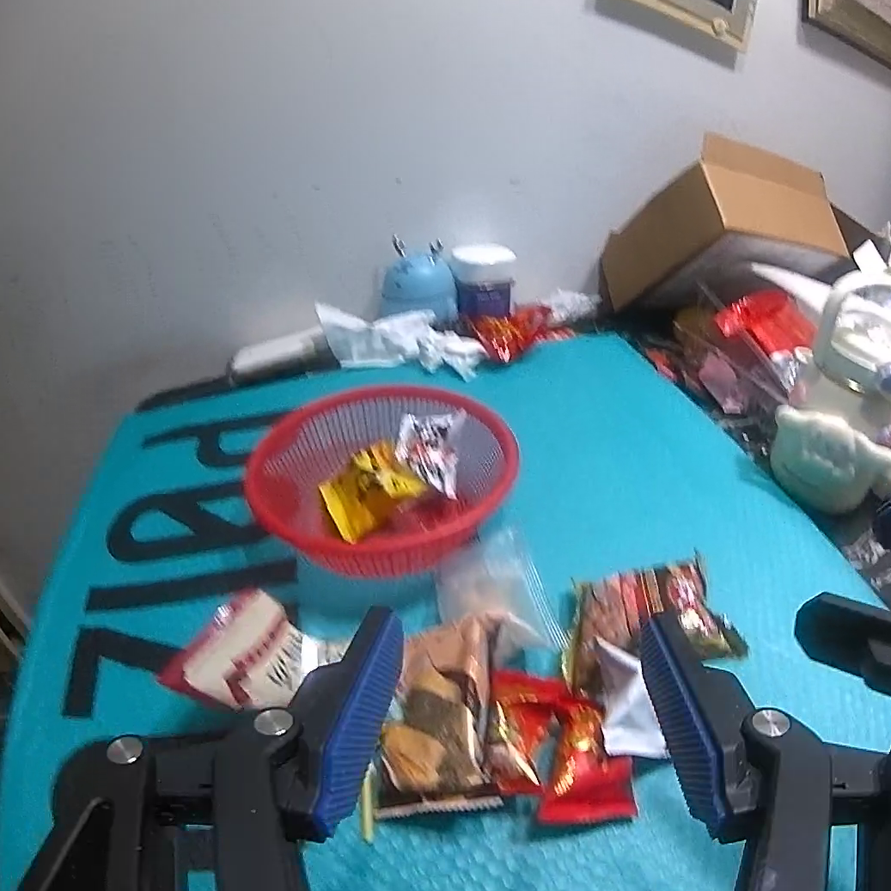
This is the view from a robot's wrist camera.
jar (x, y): column 485, row 282
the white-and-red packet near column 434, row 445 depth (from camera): 0.376 metres
